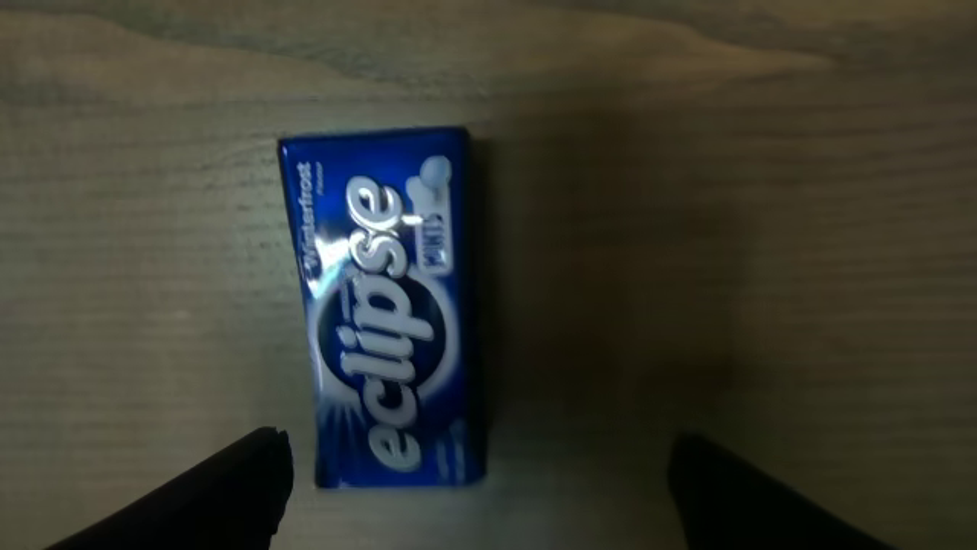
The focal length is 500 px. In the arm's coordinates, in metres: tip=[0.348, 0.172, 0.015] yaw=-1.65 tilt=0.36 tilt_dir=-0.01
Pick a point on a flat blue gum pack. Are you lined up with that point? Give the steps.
Flat blue gum pack: at (394, 306)
Going straight down, the gripper lands at: (489, 403)
Offset right in the picture ≈ -0.020 m
Offset up in the picture ≈ 0.024 m
Picture right, in the arm's axes = (cos(yaw), sin(yaw)) = (cos(-1.65), sin(-1.65)) = (-0.079, -0.997)
Picture up, in the arm's axes = (-sin(yaw), cos(yaw)) = (0.997, -0.079)
Move = offset right × picture right + offset up × picture up = -0.020 × (-0.079, -0.997) + 0.024 × (0.997, -0.079) = (0.026, 0.018) m
Goal = tip + move = (0.348, 0.172) + (0.026, 0.018) = (0.374, 0.190) m
Distance to move = √(0.026² + 0.018²) = 0.032 m
Lined up (within 0.02 m)? 0.032 ≥ 0.02, so no
